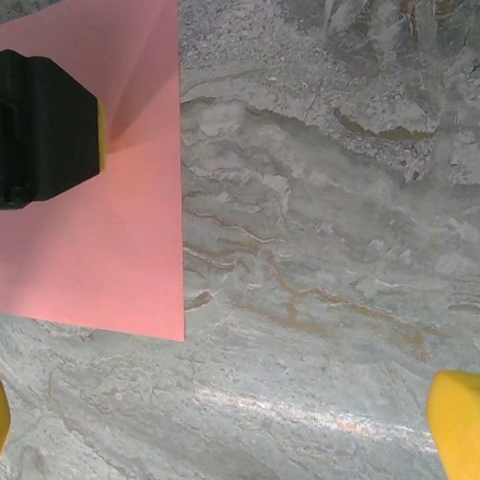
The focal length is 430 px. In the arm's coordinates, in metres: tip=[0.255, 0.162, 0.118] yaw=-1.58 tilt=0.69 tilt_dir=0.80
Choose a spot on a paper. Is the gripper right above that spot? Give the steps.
Paper: pixel (89, 257)
Going straight down, the gripper lands at: (341, 316)
Offset right in the image ≈ -0.147 m
Offset up in the image ≈ 0.026 m
Image right, in the arm's axes = (cos(yaw), sin(yaw)) = (cos(-1.58), sin(-1.58)) = (-0.009, -1.000)
Image up, in the arm's axes = (-sin(yaw), cos(yaw)) = (1.000, -0.009)
Move = offset right * image right + offset up * image up = -0.147 * (-0.009, -1.000) + 0.026 * (1.000, -0.009) = (0.027, 0.147) m
Target = tip + move = (0.255, 0.162) + (0.027, 0.147) = (0.282, 0.309) m
Length of the move = sqrt(0.027^2 + 0.147^2) = 0.149 m
Lined up (within 0.02 m)? 0.149 >= 0.02, so no
